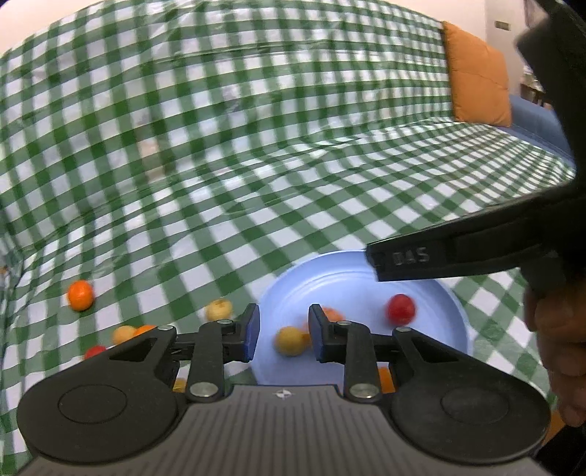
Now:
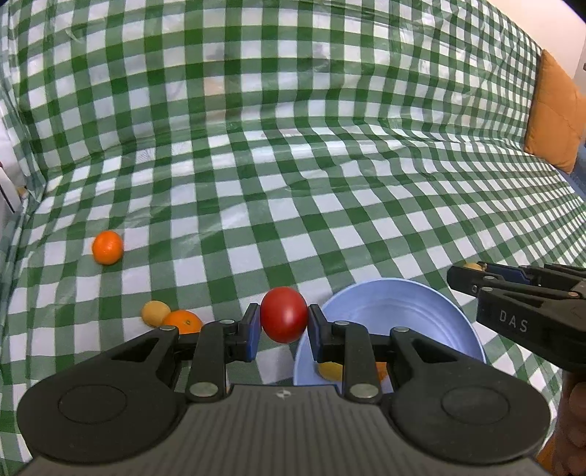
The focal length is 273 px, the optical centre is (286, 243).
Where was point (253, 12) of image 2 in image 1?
[165, 75]
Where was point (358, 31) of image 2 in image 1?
[259, 66]
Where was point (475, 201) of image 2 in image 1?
[408, 175]
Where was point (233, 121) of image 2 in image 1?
[171, 175]
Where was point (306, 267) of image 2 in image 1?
[251, 269]
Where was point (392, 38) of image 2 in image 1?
[291, 62]
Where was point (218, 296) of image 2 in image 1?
[179, 313]
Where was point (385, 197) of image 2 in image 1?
[316, 196]
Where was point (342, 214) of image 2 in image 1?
[277, 220]
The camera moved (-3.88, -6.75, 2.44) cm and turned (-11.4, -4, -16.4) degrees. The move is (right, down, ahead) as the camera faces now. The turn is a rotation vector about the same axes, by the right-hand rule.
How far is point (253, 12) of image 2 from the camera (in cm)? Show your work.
In image 1: (165, 75)
Lens distortion: too large to triangulate
Estimated depth ≈ 30.8 cm
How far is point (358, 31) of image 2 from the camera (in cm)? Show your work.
In image 1: (259, 66)
Lens distortion: too large to triangulate
Estimated depth ≈ 37.5 cm
